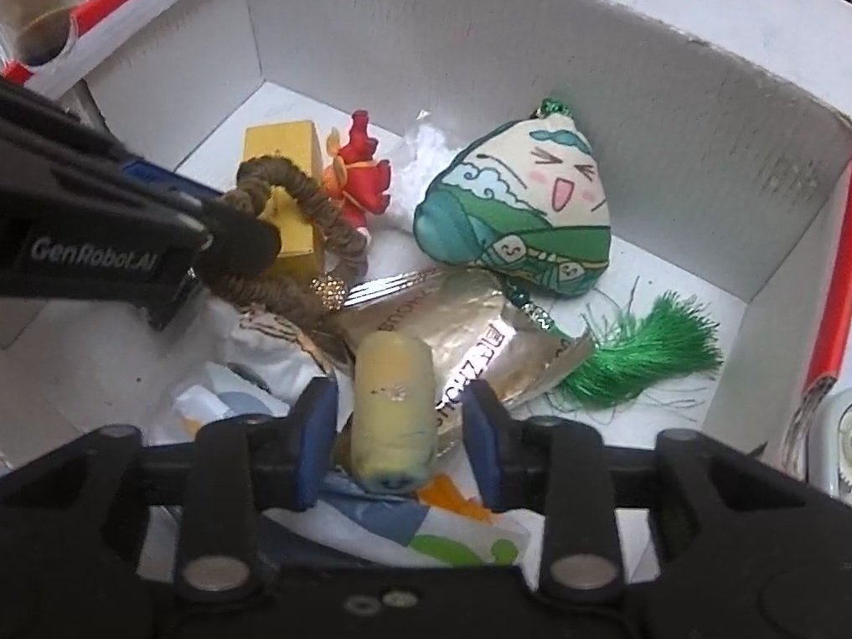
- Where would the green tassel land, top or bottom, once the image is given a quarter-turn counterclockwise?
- top
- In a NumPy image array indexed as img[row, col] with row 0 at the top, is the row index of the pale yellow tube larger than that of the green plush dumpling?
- yes
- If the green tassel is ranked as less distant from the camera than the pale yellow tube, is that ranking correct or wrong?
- wrong
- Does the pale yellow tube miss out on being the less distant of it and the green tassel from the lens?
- no
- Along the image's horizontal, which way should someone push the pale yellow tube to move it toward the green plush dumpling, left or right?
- right
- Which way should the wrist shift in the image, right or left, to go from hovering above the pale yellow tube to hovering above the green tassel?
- right
